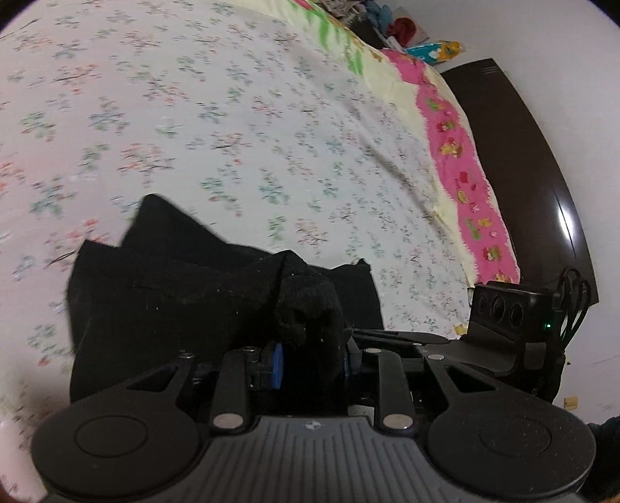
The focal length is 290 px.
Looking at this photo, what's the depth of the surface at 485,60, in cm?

117.6 centimetres

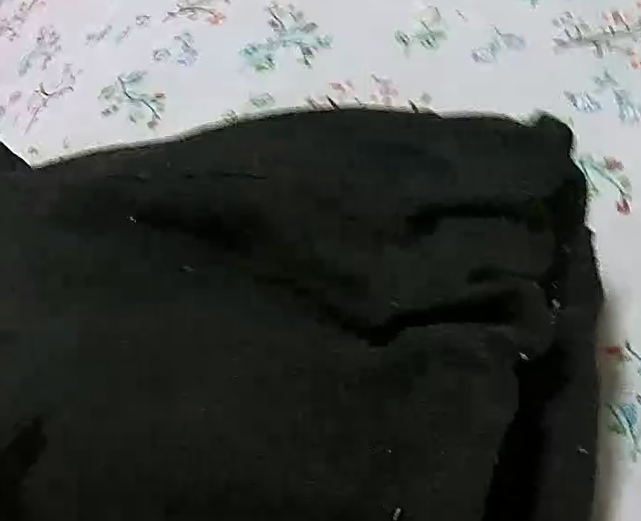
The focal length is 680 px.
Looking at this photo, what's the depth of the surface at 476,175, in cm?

17.3 centimetres

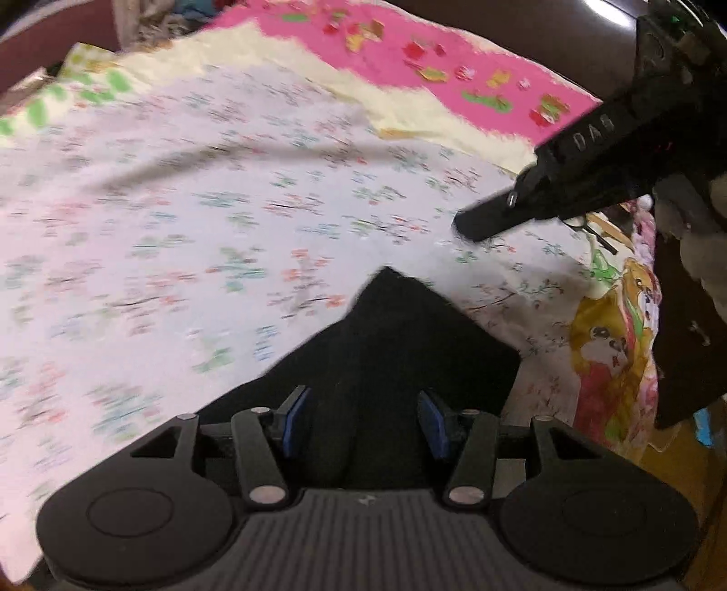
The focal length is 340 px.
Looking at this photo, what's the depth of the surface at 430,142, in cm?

39.5 centimetres

